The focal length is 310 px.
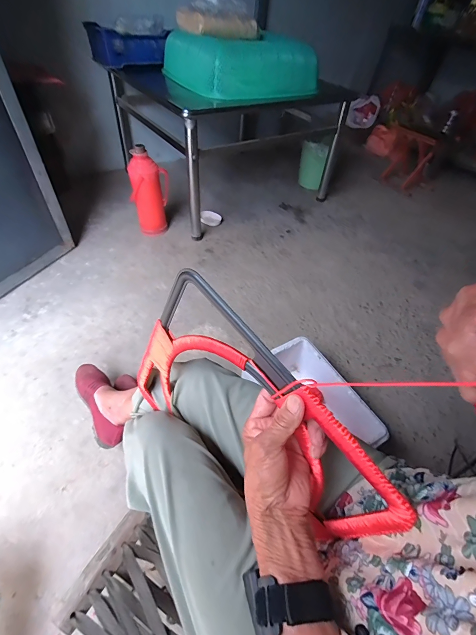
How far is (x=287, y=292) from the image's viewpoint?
1.272 m

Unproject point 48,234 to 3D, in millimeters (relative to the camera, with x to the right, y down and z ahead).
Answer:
(-780, -341, 1255)

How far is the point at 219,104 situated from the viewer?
1229 millimetres

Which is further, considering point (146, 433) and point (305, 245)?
point (305, 245)

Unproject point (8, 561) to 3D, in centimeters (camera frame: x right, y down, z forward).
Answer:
(-47.2, 50.1, 62.6)

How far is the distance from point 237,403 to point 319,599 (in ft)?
0.769

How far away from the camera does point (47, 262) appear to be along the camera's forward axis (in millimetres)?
1293

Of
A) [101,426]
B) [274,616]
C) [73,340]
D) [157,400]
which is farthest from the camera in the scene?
[73,340]

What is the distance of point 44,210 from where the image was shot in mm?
1200

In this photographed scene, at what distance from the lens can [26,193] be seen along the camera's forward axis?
3.680 ft

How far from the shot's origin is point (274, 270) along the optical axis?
1.389 m

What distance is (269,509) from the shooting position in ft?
0.894

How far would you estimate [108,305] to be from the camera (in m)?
1.163

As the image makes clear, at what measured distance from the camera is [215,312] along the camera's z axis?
1143 millimetres

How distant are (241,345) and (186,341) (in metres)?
0.699

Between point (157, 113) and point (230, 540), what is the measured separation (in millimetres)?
2106

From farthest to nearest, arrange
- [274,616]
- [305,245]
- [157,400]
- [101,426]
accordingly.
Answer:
[305,245] → [101,426] → [157,400] → [274,616]

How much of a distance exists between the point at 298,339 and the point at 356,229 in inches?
42.01

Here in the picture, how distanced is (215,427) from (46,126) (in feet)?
4.424

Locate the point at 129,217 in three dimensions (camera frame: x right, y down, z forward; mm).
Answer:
(-595, -547, 1670)

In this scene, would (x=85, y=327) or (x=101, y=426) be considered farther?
(x=85, y=327)

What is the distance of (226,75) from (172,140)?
0.338m

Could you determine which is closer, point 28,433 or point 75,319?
point 28,433
